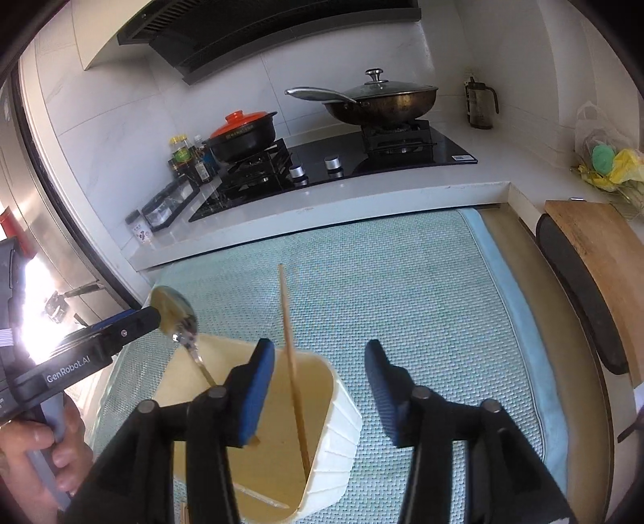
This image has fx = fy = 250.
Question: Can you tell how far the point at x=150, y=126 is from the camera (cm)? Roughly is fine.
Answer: Around 67 cm

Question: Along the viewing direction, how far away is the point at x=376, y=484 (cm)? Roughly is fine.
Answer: Around 17 cm

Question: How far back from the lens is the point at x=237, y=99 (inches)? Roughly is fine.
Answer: Around 29 in

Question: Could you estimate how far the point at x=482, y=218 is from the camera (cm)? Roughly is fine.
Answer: Around 37 cm

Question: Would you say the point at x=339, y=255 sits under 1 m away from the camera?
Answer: Yes

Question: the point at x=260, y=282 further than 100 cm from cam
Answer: No

